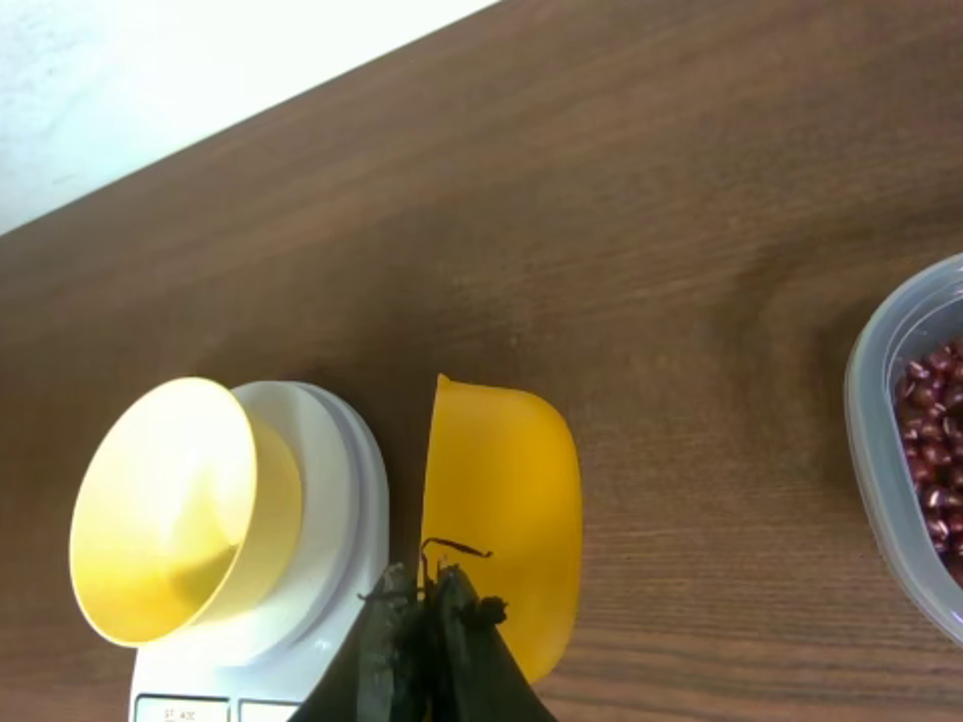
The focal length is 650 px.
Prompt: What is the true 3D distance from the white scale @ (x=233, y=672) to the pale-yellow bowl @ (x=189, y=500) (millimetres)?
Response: 88

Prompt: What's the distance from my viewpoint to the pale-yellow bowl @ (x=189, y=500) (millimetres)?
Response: 342

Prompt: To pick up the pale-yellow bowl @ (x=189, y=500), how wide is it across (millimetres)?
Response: 117

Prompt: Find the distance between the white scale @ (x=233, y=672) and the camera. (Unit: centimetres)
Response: 31.3

